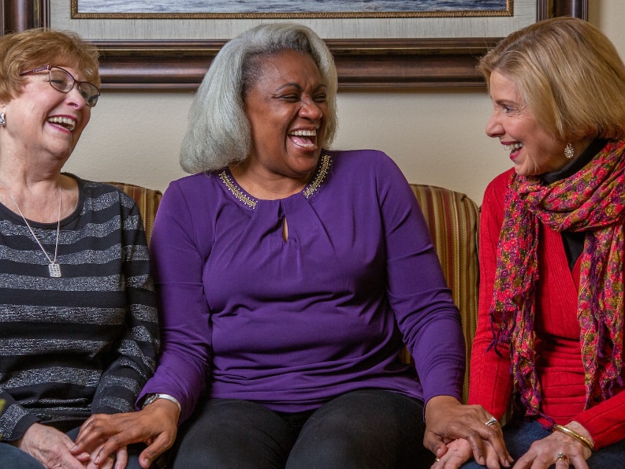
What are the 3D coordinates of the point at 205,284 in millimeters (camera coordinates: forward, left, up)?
(1780, 232, -108)

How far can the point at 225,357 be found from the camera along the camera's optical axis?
5.82 feet

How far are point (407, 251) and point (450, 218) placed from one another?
0.34 metres

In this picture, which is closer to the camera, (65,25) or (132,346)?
(132,346)

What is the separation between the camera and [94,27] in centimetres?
218

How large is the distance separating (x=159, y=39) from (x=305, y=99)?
0.56 m

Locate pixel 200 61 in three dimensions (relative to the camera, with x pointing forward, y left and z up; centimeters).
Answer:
(220, 30, 46)

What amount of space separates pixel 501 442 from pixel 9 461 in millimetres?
845

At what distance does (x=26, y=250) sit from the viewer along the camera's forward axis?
162 cm

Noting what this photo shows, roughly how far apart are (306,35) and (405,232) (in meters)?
0.51

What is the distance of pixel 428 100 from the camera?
226 centimetres

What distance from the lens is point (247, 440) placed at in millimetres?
1510

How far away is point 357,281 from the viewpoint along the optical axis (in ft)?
5.70

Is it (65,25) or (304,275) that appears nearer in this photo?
(304,275)

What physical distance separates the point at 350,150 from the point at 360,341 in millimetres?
558

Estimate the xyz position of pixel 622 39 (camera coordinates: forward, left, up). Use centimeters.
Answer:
(227, -84, 53)

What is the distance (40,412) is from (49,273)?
0.27 meters

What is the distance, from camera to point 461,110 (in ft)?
7.45

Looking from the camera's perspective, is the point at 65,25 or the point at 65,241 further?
the point at 65,25

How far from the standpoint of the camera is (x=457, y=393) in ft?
5.32

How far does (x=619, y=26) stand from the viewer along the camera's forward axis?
226 cm
